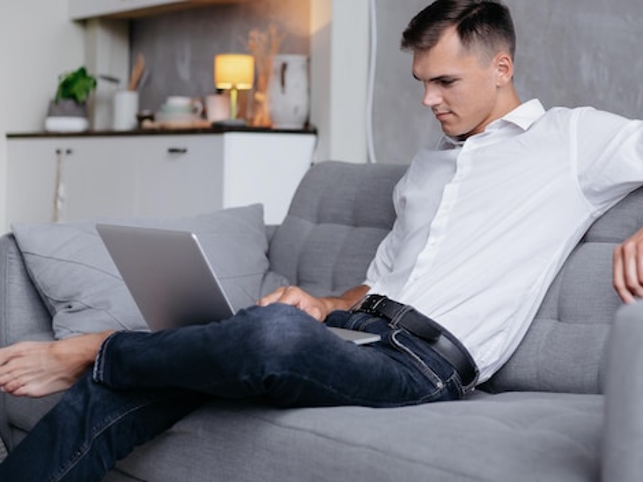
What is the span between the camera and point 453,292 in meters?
2.25

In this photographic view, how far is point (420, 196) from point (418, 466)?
0.92 m

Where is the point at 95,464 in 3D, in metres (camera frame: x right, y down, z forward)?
(-0.37, 0.37, 2.03)

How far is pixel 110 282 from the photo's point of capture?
2.77 meters

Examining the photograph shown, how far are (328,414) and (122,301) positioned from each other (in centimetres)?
97

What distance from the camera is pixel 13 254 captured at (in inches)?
109

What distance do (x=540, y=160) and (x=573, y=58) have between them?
4.95 ft

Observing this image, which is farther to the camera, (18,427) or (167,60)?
(167,60)

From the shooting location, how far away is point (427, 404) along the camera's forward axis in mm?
2027

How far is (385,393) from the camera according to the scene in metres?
2.00

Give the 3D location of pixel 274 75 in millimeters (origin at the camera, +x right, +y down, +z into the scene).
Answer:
(-180, -638, 4793)

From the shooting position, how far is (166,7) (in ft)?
18.2

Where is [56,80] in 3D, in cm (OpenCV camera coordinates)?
(-131, -80, 614)

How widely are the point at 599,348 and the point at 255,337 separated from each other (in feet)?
2.24

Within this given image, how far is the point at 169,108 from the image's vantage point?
17.2 ft

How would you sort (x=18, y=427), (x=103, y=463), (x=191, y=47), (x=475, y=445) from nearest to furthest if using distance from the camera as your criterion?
(x=475, y=445), (x=103, y=463), (x=18, y=427), (x=191, y=47)

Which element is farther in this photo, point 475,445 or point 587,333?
point 587,333

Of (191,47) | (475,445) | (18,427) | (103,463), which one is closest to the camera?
(475,445)

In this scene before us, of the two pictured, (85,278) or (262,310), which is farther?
(85,278)

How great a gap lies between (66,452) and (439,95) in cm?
101

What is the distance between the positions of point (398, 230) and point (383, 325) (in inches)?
15.4

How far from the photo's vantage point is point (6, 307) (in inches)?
107

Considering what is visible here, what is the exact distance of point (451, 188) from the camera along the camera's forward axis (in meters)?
2.40
